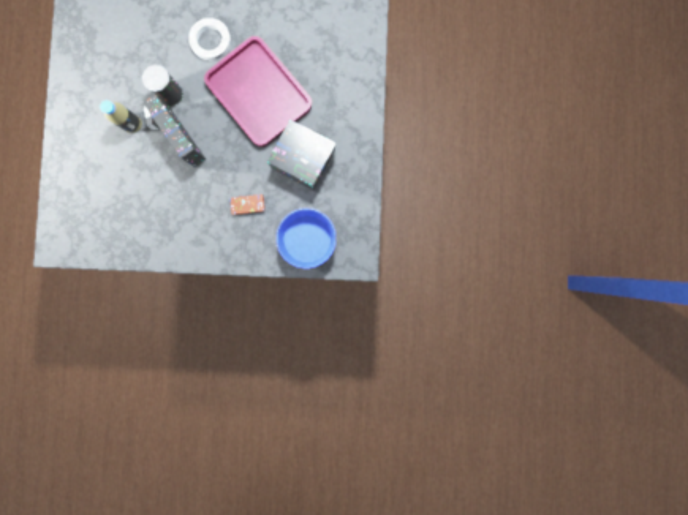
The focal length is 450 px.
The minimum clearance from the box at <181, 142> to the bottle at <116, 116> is 0.05 m.
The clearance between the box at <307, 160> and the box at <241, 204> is 0.07 m.
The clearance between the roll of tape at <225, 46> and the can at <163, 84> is 0.10 m.
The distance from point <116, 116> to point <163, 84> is 0.14 m.
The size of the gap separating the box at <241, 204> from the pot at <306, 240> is 0.07 m.
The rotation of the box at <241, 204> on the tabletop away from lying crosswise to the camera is 7 deg.
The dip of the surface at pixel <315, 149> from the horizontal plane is 0 deg.
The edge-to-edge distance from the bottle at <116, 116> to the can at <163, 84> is 0.08 m.
